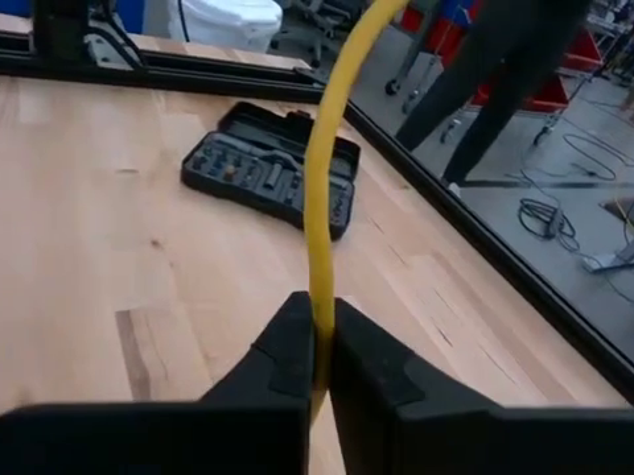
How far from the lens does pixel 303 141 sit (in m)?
0.50

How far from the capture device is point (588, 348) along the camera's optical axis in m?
0.38

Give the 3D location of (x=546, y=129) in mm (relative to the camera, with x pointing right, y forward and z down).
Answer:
(1832, 3606, -866)

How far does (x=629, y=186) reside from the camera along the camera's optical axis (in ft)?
11.23

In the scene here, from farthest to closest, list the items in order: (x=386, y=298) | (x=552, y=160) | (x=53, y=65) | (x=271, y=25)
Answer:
(x=552, y=160) → (x=271, y=25) → (x=53, y=65) → (x=386, y=298)

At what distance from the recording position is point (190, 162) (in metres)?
0.38

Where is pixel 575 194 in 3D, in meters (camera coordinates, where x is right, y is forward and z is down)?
(1.686, 2.957, -0.282)

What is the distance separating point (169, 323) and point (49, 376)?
72mm

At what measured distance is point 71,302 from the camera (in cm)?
24.8

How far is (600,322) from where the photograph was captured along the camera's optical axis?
6.228 feet

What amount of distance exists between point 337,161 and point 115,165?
24.4 centimetres

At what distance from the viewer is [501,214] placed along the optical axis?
2.37 metres

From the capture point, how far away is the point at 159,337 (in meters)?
0.25

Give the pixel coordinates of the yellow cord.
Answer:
(321, 172)

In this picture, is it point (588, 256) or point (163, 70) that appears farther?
point (588, 256)

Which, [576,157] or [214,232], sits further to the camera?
[576,157]

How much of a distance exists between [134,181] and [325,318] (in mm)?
315
